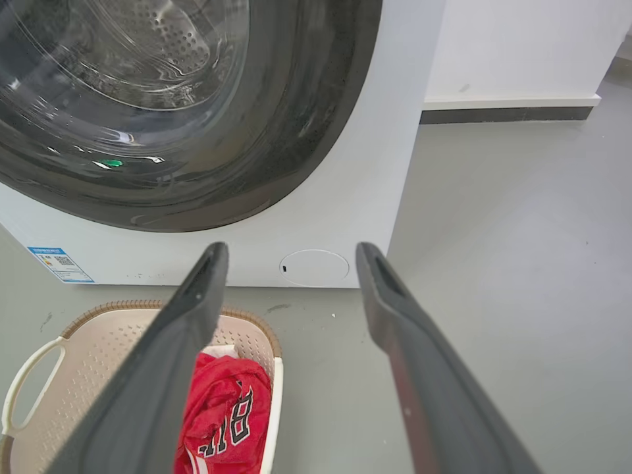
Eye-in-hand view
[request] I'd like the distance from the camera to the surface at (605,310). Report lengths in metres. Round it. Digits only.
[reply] 0.60
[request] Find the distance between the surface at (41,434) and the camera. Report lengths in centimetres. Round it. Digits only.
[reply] 36
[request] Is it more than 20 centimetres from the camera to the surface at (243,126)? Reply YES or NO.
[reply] YES
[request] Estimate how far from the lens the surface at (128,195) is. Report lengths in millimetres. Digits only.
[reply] 385
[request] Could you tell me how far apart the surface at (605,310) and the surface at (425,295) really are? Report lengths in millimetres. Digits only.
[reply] 307
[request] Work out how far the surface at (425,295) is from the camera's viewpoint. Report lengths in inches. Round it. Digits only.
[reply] 25
